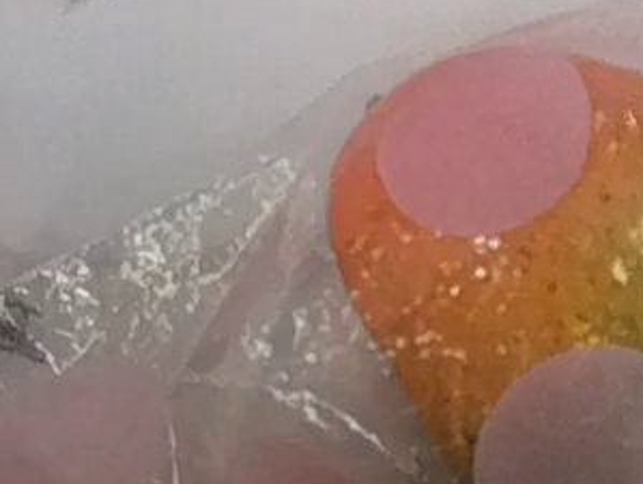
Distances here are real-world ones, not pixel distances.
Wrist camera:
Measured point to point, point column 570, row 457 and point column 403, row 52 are 0.087 m apart.
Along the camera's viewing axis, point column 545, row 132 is 0.089 m out.
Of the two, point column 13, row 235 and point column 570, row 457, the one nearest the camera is point column 570, row 457.
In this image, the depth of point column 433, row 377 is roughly 0.085 m.
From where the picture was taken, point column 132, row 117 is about 0.148 m away.
